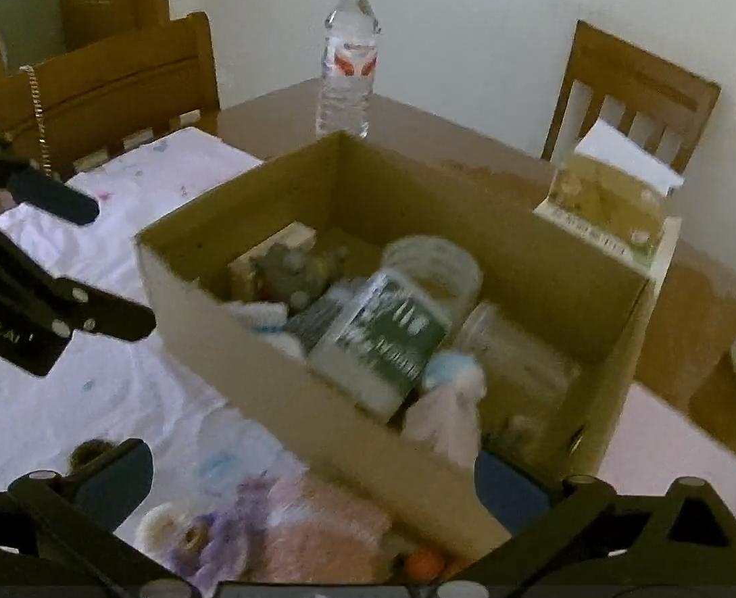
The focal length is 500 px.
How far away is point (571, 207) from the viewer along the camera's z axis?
521 mm

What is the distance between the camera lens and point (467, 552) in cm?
23.8

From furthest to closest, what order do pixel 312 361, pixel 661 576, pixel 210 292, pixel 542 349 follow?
pixel 210 292 → pixel 542 349 → pixel 312 361 → pixel 661 576

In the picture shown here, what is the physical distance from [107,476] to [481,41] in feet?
4.69

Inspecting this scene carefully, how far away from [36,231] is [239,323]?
0.35 m

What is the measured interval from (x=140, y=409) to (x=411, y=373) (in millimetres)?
188

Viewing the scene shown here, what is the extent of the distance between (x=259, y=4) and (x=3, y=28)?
146.9 centimetres

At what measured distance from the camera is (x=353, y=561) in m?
0.23

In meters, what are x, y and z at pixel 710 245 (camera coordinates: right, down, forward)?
(0.915, -0.154, 1.108)

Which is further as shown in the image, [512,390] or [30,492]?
[512,390]

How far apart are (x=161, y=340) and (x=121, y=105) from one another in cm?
45.9

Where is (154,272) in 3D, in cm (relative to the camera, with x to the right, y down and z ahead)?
(-13.0, -1.7, 28.9)

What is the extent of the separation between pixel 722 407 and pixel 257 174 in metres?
0.46

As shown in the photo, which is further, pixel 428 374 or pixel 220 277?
pixel 220 277

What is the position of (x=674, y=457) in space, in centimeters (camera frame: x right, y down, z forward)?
(25.1, 12.1, 33.6)

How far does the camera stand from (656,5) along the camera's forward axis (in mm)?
899

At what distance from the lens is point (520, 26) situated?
3.790 ft

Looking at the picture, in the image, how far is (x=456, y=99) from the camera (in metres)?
1.40

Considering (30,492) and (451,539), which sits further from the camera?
(451,539)

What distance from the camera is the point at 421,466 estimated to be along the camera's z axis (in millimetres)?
215

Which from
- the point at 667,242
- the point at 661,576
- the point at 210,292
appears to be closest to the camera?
the point at 661,576

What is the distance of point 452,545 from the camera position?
24.3 cm

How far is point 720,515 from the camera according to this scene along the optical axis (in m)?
0.07
